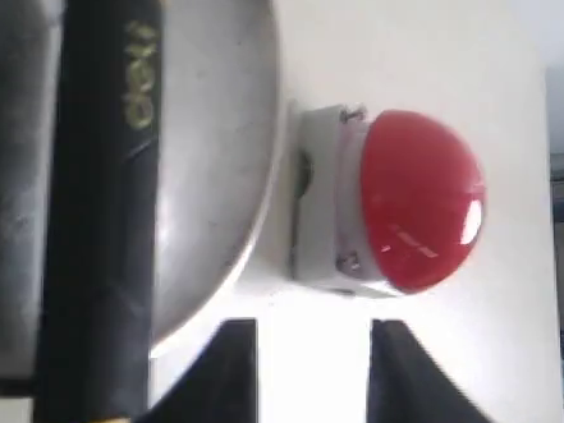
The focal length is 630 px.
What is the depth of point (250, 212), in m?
0.240
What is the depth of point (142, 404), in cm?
15.2
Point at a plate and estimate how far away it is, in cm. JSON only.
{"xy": [212, 110], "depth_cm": 24.1}
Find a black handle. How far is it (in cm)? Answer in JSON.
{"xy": [104, 174], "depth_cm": 14.8}
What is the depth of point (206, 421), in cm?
8.0
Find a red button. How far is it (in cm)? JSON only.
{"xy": [417, 199], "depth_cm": 28.0}
